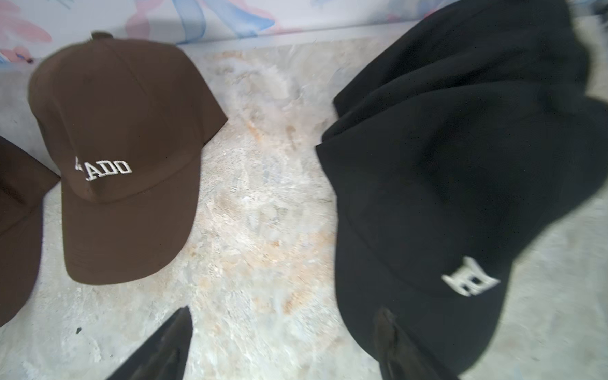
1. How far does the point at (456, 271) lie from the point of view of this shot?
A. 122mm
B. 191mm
B. 191mm
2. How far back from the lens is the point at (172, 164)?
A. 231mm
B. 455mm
A. 231mm
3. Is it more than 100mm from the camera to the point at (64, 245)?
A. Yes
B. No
A. Yes
